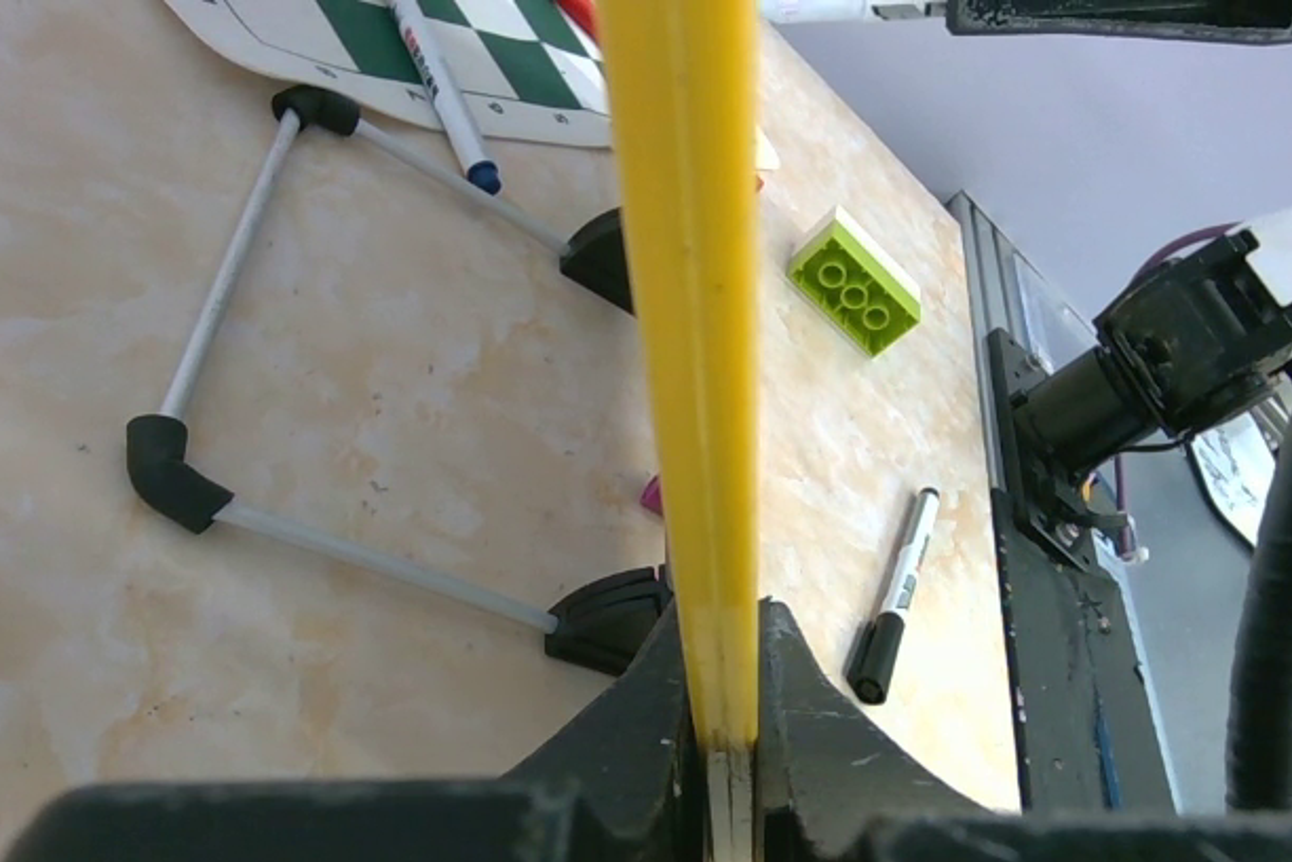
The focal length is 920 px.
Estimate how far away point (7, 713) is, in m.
0.15
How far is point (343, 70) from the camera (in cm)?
29.2
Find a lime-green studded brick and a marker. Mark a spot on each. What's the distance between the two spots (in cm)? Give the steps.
Lime-green studded brick: at (847, 273), depth ~ 46.1 cm
Marker: at (872, 675), depth ~ 31.5 cm
Offset across the image ~ 17.6 cm
Depth offset = 46.1 - 31.5 = 14.6 cm
Distance = sqrt(offset across the image**2 + depth offset**2) = sqrt(17.6**2 + 14.6**2) = 22.9 cm
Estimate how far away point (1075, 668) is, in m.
0.45
